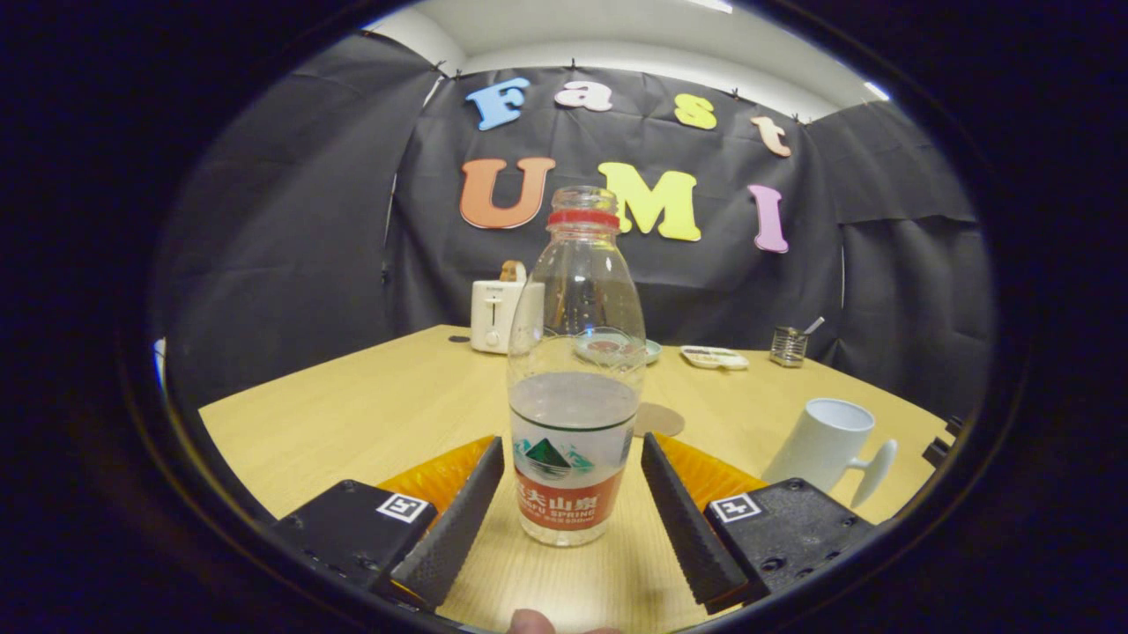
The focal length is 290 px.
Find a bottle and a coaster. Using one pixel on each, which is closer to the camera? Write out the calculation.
Bottle: at (577, 335), depth ≈ 11.2 cm
Coaster: at (659, 419), depth ≈ 33.3 cm
Compare the depths: 11.2 < 33.3
Closer to the camera: bottle
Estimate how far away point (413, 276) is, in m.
0.863
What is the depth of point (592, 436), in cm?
11.4
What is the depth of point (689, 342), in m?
0.877
